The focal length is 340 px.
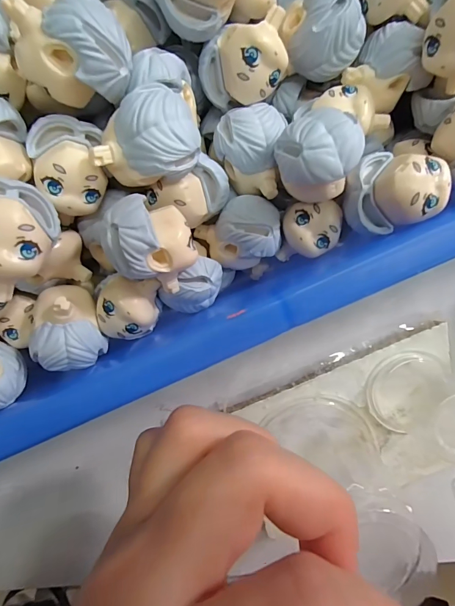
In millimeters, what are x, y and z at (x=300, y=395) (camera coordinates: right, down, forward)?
(33, 43, 159)

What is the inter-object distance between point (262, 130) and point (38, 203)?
6.9 centimetres

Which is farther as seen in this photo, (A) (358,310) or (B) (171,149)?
(A) (358,310)

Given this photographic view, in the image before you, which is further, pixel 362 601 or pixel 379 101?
pixel 379 101

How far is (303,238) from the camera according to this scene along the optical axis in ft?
0.372

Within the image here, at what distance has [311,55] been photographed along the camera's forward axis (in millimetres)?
108

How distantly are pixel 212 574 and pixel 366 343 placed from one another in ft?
0.406

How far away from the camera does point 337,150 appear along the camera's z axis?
0.093 meters

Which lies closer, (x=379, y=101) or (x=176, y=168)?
(x=176, y=168)

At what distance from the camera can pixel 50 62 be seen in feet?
0.272

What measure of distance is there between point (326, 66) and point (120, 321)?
0.104 meters

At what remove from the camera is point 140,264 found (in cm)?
9.2

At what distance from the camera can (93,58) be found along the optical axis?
8.2 cm

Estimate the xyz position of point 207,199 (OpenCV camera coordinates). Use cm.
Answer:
(-0.7, -3.4, 11.4)

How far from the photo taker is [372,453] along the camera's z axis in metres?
0.165

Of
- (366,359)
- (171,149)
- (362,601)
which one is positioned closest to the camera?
(362,601)

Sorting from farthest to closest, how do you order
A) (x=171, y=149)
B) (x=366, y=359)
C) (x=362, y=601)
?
1. (x=366, y=359)
2. (x=171, y=149)
3. (x=362, y=601)

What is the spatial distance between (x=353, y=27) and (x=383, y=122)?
0.094 ft

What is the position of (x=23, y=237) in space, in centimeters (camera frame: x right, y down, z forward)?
(-4.8, -1.5, 7.9)

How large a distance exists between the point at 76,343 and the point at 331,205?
92 millimetres

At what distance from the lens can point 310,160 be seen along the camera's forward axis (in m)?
0.093

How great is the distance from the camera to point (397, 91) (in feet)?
0.380

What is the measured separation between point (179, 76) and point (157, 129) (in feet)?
0.089
